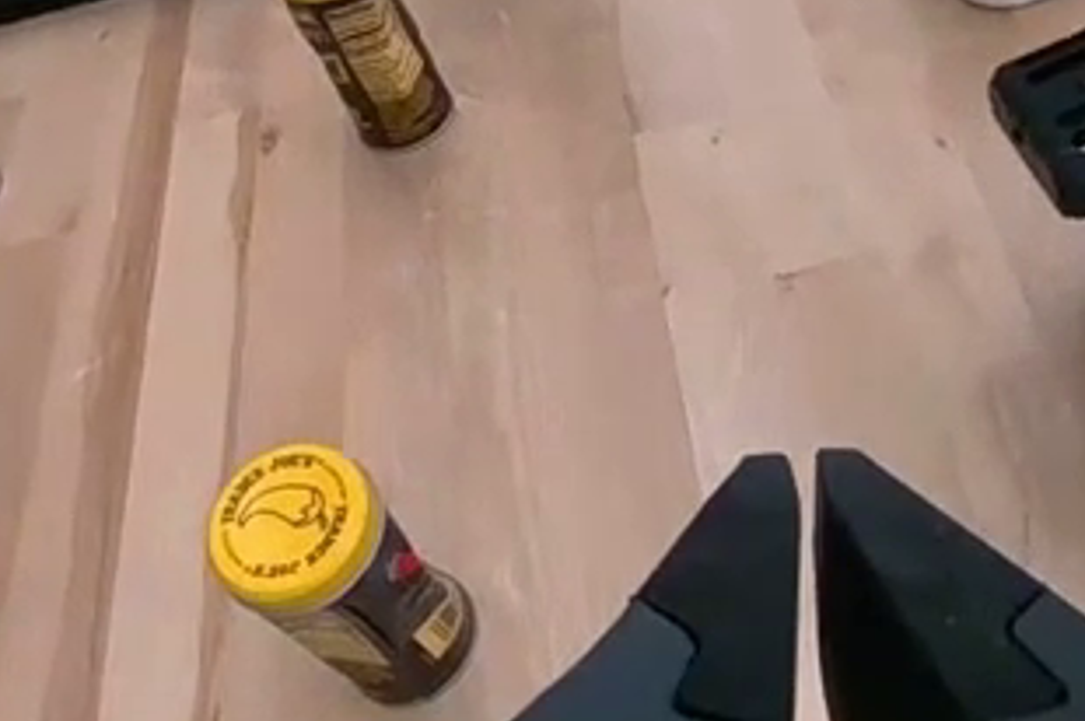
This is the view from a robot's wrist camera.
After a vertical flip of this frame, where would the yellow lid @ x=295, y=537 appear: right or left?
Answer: left
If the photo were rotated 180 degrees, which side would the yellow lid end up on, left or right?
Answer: right
